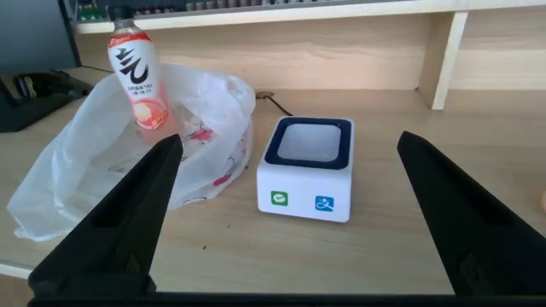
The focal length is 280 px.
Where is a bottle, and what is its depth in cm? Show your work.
Pixel: (131, 50)
Opposite edges: (119, 80), (160, 65)
Size in the image = √((160 - 119)² + (80 - 65)²) = 44 px
Real size ≈ 6.1 cm
Distance = focal length × real size / size in the image = 280 × 6.1 / 44 = 38.8 cm
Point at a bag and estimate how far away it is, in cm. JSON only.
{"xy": [88, 158], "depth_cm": 39.1}
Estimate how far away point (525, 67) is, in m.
0.513
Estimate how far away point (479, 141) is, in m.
0.407
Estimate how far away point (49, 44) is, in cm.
56.0
